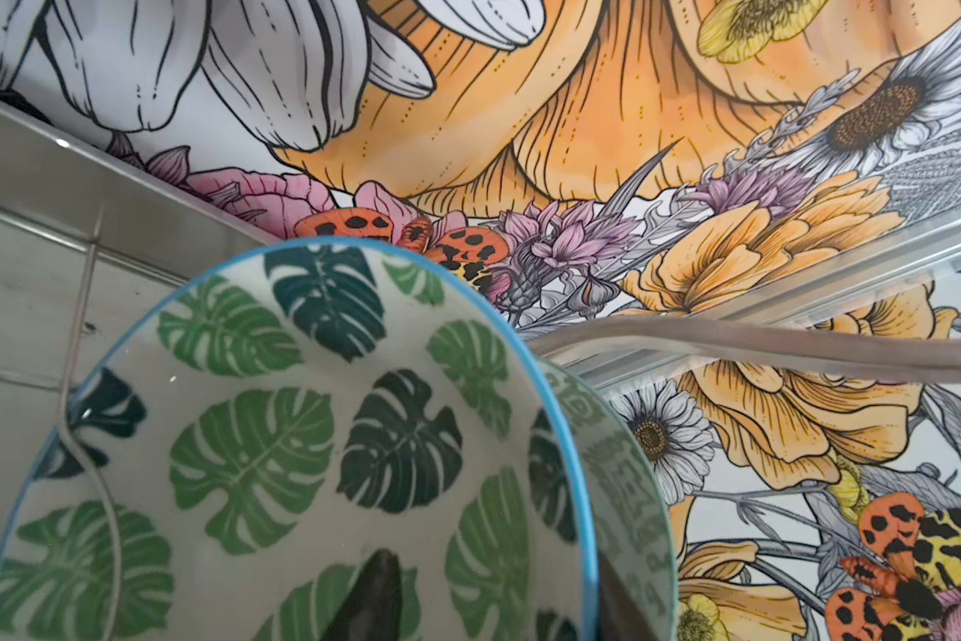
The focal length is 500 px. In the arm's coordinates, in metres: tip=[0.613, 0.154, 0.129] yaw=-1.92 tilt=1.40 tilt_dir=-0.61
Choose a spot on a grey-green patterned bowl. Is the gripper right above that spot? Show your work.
Grey-green patterned bowl: pixel (318, 415)
Where the gripper would land: (249, 638)
Offset right in the image ≈ -0.011 m (as if seen from straight overhead; perspective puts the point's pixel right of the landing spot)
Offset up in the image ≈ 0.045 m
Image right, in the arm's axes = (cos(yaw), sin(yaw)) = (cos(-1.92), sin(-1.92)) = (-0.342, -0.940)
Image up, in the arm's axes = (-sin(yaw), cos(yaw)) = (0.940, -0.342)
Move = offset right × image right + offset up × image up = -0.011 × (-0.342, -0.940) + 0.045 × (0.940, -0.342) = (0.046, -0.005) m
New position = tip + move = (0.613, 0.154) + (0.046, -0.005) = (0.659, 0.149) m
Distance to move = √(0.046² + (-0.005)²) = 0.046 m
Lined up (within 0.02 m)? 0.046 ≥ 0.02, so no
